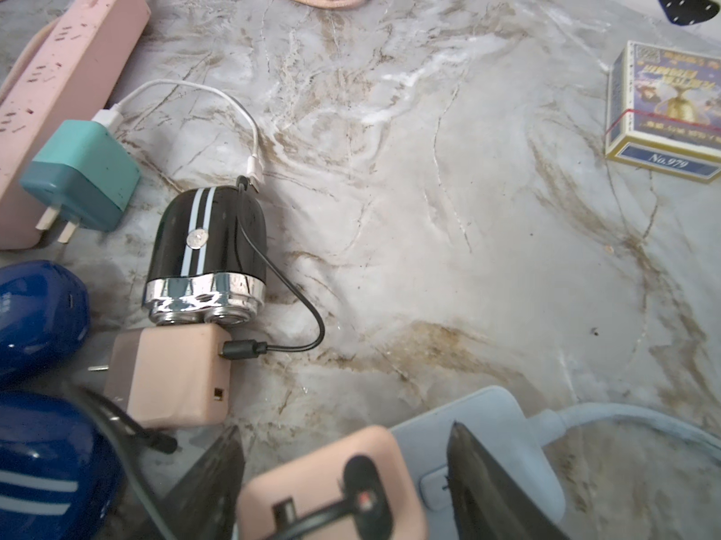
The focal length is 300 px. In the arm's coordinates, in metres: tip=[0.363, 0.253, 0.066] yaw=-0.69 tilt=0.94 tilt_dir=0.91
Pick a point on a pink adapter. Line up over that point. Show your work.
Pink adapter: at (331, 486)
Spot straight below the gripper: (347, 440)
Offset right in the image ≈ -0.003 m
Offset up in the image ≈ -0.009 m
Image right, in the arm's axes = (cos(yaw), sin(yaw)) = (cos(-0.69), sin(-0.69)) = (0.771, -0.637)
Image up, in the arm's axes = (-sin(yaw), cos(yaw)) = (0.637, 0.771)
Move = offset right × image right + offset up × image up = -0.003 × (0.771, -0.637) + (-0.009) × (0.637, 0.771) = (-0.008, -0.005) m
Target = tip + move = (0.363, 0.253) + (-0.008, -0.005) = (0.355, 0.248) m
Distance to move = √((-0.008)² + (-0.005)²) = 0.009 m
Lined up before moving (within 0.02 m)? 0.009 < 0.02, so yes
